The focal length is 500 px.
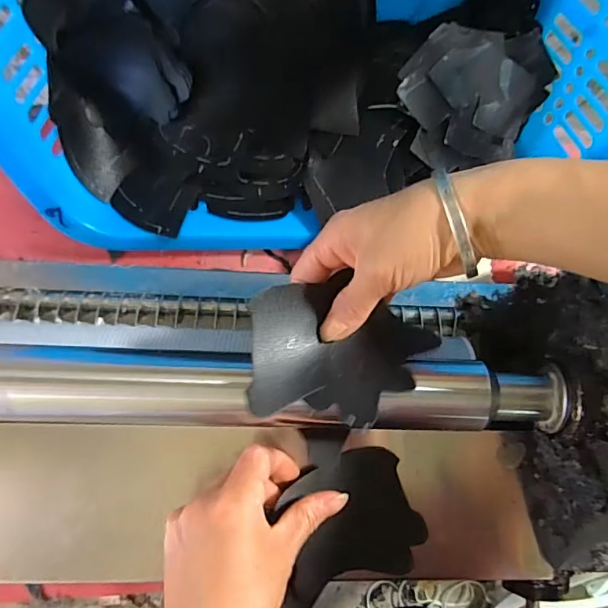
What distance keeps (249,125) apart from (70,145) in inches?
6.02

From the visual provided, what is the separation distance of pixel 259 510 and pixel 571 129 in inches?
17.15

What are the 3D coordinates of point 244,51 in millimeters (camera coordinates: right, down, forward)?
(-45, -195, 411)

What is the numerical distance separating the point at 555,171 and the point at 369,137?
0.273 meters

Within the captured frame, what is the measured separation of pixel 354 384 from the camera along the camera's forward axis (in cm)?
27.0

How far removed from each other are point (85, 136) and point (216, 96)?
0.122 meters

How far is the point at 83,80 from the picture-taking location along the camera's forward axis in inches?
17.97

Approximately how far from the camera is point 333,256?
27.9 cm

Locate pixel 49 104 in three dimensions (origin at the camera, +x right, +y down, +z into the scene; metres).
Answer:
(-0.205, -0.160, 0.434)

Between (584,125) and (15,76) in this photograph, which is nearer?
(15,76)

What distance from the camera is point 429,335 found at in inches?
11.87

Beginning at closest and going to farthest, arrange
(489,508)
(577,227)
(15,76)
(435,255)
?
(577,227)
(435,255)
(15,76)
(489,508)

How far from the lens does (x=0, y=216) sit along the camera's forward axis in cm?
51.8

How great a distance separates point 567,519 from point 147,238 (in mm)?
407

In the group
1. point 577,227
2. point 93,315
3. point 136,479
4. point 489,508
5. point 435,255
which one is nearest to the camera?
point 577,227

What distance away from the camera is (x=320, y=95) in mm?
445

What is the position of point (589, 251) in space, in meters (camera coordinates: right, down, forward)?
(0.132, -0.024, 0.224)

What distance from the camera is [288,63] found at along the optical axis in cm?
42.2

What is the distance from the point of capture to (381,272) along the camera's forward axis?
0.822 feet

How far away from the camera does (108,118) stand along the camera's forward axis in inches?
18.71

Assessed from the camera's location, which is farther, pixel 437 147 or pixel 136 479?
pixel 136 479

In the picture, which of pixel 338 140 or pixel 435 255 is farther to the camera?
pixel 338 140

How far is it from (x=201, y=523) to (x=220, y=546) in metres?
0.015
